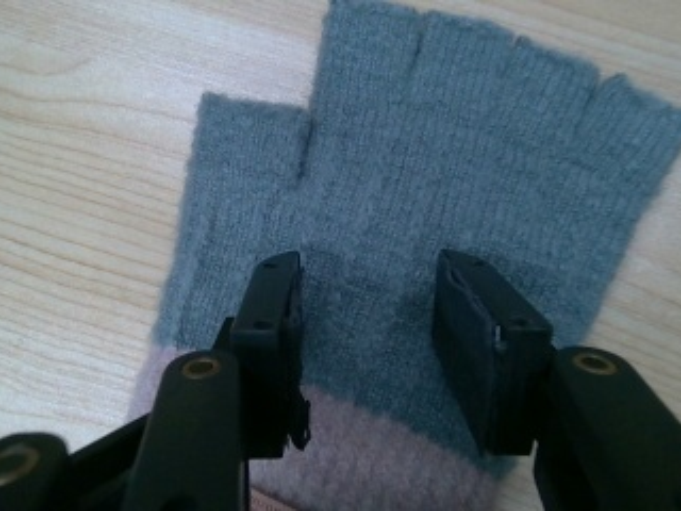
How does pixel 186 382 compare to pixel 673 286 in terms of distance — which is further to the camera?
pixel 673 286

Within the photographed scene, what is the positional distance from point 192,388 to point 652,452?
2.18 inches

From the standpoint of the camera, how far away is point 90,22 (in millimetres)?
136

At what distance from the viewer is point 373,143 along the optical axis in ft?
0.400

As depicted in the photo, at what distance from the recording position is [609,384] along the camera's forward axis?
63mm

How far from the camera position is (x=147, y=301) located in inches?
4.89

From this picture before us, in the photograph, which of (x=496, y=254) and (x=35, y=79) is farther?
(x=35, y=79)

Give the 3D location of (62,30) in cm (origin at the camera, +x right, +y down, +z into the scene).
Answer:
(-8.4, -6.8, 13.7)

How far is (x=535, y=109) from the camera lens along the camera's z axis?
0.388 feet

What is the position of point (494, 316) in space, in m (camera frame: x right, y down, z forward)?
(0.024, 0.009, 0.071)

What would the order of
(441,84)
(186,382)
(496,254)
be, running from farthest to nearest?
1. (441,84)
2. (496,254)
3. (186,382)

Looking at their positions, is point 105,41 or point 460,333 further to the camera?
point 105,41

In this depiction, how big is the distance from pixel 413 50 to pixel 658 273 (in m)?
0.084

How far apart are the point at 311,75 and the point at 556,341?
0.304 ft

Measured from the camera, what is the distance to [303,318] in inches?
3.99

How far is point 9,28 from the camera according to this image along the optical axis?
138mm

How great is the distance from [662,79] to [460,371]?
0.097 m

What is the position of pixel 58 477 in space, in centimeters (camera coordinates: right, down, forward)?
(-3.1, 2.5, 5.0)

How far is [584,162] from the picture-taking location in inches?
4.58

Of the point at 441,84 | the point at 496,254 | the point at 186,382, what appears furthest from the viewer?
the point at 441,84

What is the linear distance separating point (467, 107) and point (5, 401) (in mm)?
147

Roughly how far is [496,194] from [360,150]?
0.036 m

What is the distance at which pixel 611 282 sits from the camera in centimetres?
11.5
